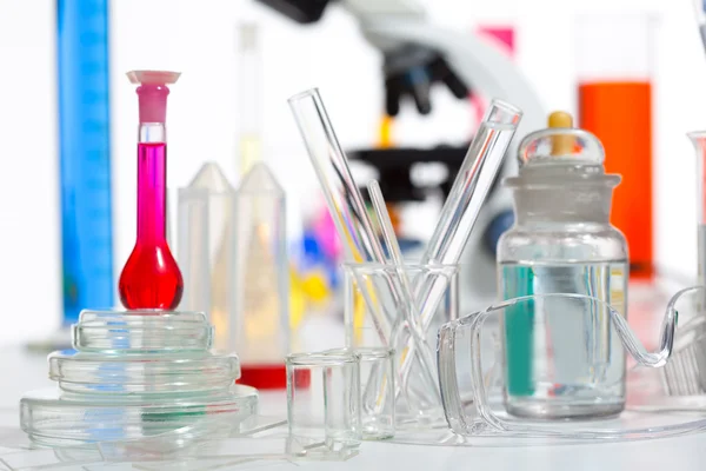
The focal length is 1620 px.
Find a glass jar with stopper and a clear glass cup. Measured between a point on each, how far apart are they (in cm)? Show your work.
Glass jar with stopper: at (561, 265), depth ≈ 69.5 cm
Clear glass cup: at (390, 329), depth ≈ 70.2 cm
Gap in the image plane ≈ 7.9 cm
Depth gap = 70.2 − 69.5 = 0.7 cm
Total distance = √(gap in the image plane² + depth gap²) = √(7.9² + 0.7²) = 7.9 cm
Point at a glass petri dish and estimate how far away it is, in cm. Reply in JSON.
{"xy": [126, 416], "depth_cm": 65.0}
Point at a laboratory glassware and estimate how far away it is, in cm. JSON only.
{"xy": [354, 218], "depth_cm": 71.5}
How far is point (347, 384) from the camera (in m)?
0.64
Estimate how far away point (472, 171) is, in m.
0.70
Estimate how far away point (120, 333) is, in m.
0.67
